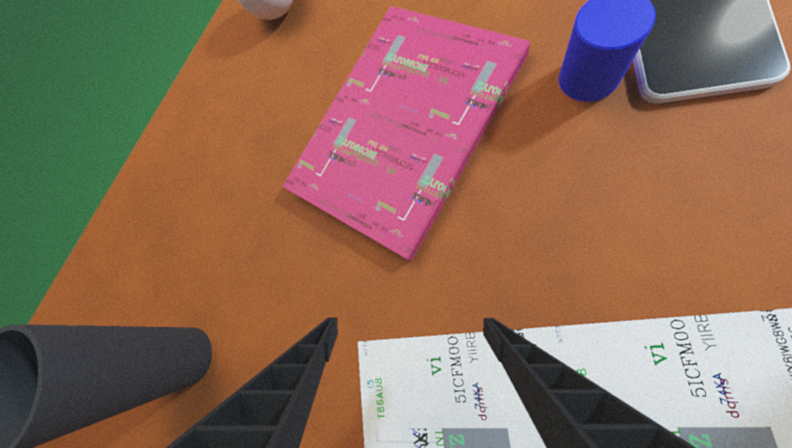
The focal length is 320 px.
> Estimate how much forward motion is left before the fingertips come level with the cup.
Approx. 0.020 meters.
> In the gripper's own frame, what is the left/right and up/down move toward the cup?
Needs 0.174 meters left and 0.037 meters down to point at the cup.
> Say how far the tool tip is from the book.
My estimate: 0.152 meters.
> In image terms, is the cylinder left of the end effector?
no
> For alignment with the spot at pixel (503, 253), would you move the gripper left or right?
I'd say right.
